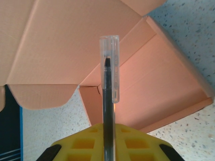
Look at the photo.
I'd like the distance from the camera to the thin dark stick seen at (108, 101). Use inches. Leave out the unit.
3.0
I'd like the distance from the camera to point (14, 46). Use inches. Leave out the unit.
4.4
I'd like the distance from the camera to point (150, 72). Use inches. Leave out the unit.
7.1
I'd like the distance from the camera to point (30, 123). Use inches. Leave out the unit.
19.2
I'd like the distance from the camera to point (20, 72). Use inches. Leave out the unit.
5.6
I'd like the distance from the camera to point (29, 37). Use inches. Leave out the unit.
4.4
